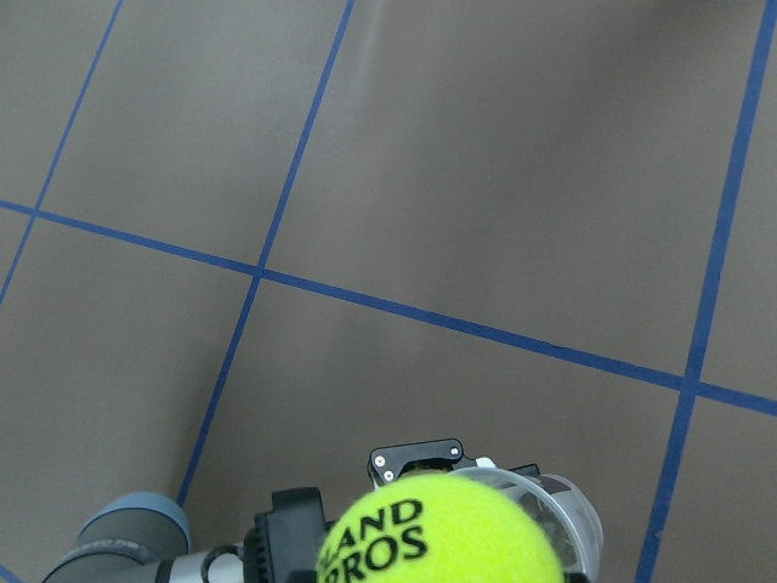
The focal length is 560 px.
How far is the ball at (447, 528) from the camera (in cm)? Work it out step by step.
True size ≈ 5.6 cm
Edge pixels: (333, 528), (539, 528)
Size in the image = 539 - 333 = 206 px
Distance = focal length * true size / size in the image = 560 * 5.6 / 206 = 15.2 cm
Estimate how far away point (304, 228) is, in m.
0.57
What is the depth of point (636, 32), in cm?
47.2
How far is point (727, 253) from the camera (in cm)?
40.5
